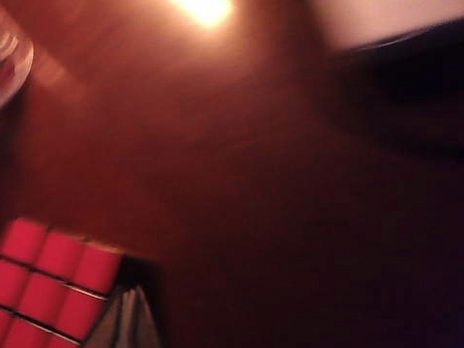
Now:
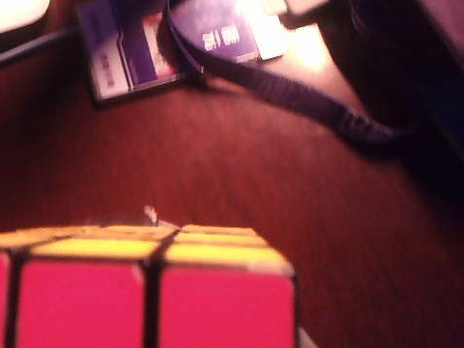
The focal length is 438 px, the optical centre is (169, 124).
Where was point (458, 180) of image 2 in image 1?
out of view
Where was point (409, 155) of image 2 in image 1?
out of view
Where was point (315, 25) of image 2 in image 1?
out of view
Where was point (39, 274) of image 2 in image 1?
moved
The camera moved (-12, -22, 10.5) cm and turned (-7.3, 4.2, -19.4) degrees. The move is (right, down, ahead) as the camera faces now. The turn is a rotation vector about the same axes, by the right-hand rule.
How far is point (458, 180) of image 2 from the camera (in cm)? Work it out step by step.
Match in image 1: out of view, so can't triangulate
Depth ≈ 21.1 cm
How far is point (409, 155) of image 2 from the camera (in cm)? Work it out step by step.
Match in image 1: out of view, so can't triangulate
Depth ≈ 21.6 cm
